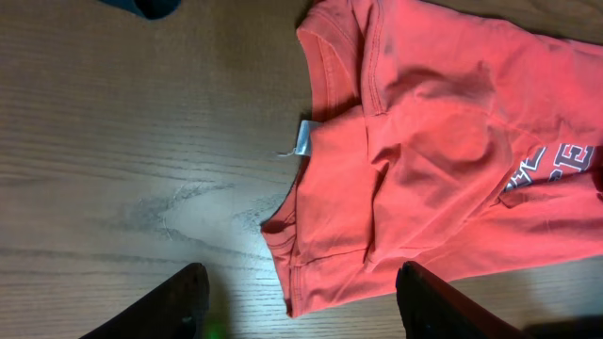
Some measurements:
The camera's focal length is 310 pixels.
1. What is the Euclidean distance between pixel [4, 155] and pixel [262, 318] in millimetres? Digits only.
265
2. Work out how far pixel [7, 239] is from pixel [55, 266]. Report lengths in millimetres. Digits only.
40
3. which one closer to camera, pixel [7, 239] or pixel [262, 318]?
pixel [7, 239]
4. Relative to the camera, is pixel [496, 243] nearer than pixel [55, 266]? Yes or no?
No.
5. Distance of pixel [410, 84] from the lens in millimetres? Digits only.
268
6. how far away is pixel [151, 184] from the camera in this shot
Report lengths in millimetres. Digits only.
261
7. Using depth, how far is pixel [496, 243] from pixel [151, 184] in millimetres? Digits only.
369
